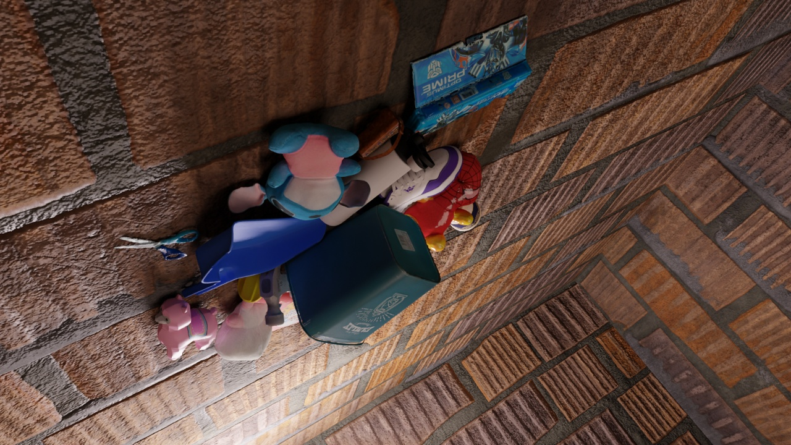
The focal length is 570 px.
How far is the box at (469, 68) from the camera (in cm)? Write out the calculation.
Opposite edges: (407, 122), (530, 66)
True size across the view ~ 23.3 cm
Size in the image = sqrt((530 - 407)**2 + (122 - 66)**2) = 135 px
Depth = focal length * true size / size in the image = 570 * 23.3 / 135 = 98.4 cm
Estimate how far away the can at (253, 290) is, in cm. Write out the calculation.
Opposite edges: (237, 289), (286, 277)
True size across the view ~ 10.2 cm
Size in the image = sqrt((286 - 237)**2 + (289 - 277)**2) = 50 px
Depth = focal length * true size / size in the image = 570 * 10.2 / 50 = 116.3 cm
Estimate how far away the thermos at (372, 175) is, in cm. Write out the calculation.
Opposite edges: (320, 218), (427, 151)
True size across the view ~ 21.6 cm
Size in the image = sqrt((427 - 320)**2 + (218 - 151)**2) = 126 px
Depth = focal length * true size / size in the image = 570 * 21.6 / 126 = 97.7 cm
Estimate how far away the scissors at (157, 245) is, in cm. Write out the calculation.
Opposite edges: (115, 247), (196, 239)
True size across the view ~ 12.6 cm
Size in the image = sqrt((196 - 115)**2 + (247 - 239)**2) = 81 px
Depth = focal length * true size / size in the image = 570 * 12.6 / 81 = 88.7 cm
